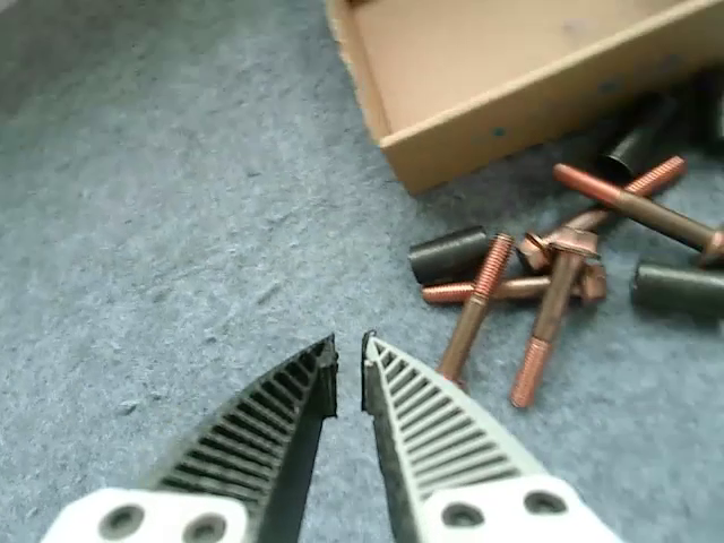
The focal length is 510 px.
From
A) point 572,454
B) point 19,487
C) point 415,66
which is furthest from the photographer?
point 19,487

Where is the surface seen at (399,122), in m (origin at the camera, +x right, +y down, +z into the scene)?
(0.019, -0.076, 0.258)

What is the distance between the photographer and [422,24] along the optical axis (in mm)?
269

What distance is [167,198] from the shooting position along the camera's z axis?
301mm

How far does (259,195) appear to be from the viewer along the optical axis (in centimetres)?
28.0

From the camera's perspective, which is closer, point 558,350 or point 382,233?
point 558,350

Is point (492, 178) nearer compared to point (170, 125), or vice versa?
point (492, 178)

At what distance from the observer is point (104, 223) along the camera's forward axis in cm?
31.4

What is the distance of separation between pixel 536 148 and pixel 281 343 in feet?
0.50

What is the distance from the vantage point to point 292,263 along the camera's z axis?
0.859ft

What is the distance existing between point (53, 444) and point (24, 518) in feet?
0.14

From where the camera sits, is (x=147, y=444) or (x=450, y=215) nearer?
(x=450, y=215)

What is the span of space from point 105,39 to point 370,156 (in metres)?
0.23

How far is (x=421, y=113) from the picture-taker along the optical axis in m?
0.26

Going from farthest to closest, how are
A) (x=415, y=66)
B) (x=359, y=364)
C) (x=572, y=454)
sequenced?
(x=415, y=66) > (x=359, y=364) > (x=572, y=454)

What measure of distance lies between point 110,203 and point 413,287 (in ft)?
0.66

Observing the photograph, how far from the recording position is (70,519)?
0.232 feet

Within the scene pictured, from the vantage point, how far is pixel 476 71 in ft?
0.82

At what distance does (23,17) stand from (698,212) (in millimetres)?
485

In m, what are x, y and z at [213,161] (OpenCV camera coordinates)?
(-0.087, -0.065, 0.297)

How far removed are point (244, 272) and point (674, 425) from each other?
8.03 inches

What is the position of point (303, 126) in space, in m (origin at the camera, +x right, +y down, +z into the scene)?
(-0.032, -0.081, 0.282)

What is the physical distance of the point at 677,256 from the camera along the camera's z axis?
8.03 inches
